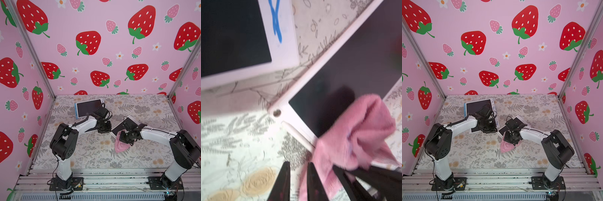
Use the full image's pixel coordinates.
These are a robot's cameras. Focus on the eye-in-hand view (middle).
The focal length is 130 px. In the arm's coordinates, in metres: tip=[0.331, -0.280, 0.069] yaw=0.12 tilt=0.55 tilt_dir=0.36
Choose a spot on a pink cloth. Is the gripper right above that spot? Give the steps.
Pink cloth: pixel (356, 134)
Spot straight below the gripper: (278, 127)
Error right in the image ≈ 0.094 m
Error up in the image ≈ -0.023 m
Image right, in the arm's axes = (cos(yaw), sin(yaw)) = (cos(0.12), sin(0.12)) = (0.993, 0.120)
Image up, in the arm's axes = (-sin(yaw), cos(yaw)) = (-0.120, 0.993)
Move = error right × image right + error up × image up = 0.094 × (0.993, 0.120) + (-0.023) × (-0.120, 0.993) = (0.096, -0.012) m
New position = tip + move = (0.331, -0.280) + (0.096, -0.012) = (0.427, -0.292) m
Length of the move = √(0.096² + (-0.012)²) = 0.097 m
Lined up (within 0.02 m)? 0.097 ≥ 0.02, so no
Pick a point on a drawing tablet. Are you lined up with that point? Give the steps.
Drawing tablet: pixel (360, 56)
Spot straight below the gripper: (278, 127)
Error right in the image ≈ 0.116 m
Error up in the image ≈ 0.067 m
Image right, in the arm's axes = (cos(yaw), sin(yaw)) = (cos(0.12), sin(0.12)) = (0.993, 0.120)
Image up, in the arm's axes = (-sin(yaw), cos(yaw)) = (-0.120, 0.993)
Move = error right × image right + error up × image up = 0.116 × (0.993, 0.120) + 0.067 × (-0.120, 0.993) = (0.107, 0.080) m
New position = tip + move = (0.331, -0.280) + (0.107, 0.080) = (0.438, -0.200) m
Length of the move = √(0.107² + 0.080²) = 0.134 m
Lined up (within 0.02 m)? 0.134 ≥ 0.02, so no
